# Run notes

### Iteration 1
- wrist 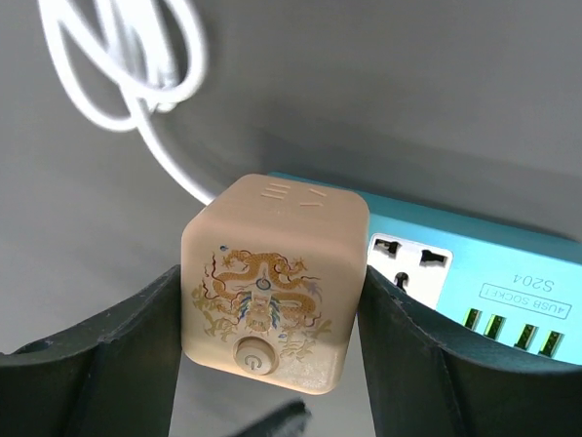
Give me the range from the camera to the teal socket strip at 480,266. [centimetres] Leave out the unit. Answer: 16.3

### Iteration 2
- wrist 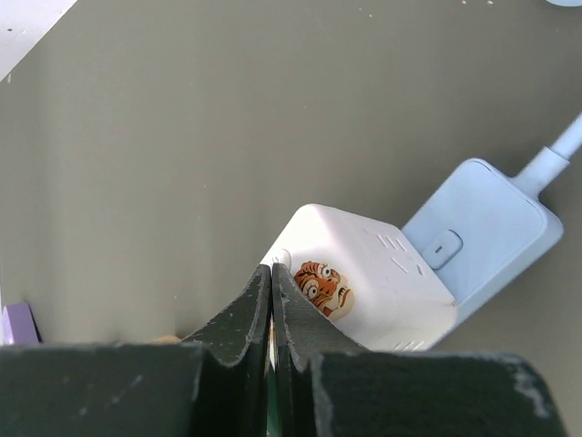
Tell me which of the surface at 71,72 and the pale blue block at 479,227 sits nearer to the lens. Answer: pale blue block at 479,227
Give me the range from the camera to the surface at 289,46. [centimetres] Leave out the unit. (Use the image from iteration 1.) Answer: 16.8
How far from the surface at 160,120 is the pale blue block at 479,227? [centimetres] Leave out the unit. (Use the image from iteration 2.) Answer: 29.2
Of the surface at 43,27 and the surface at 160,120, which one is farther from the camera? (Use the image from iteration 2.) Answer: surface at 43,27
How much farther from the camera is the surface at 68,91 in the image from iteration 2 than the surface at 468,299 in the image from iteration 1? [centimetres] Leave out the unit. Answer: 31.1
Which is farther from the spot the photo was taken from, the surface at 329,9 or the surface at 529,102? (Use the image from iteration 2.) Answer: surface at 329,9
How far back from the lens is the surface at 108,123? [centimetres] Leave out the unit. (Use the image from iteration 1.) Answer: 21.2
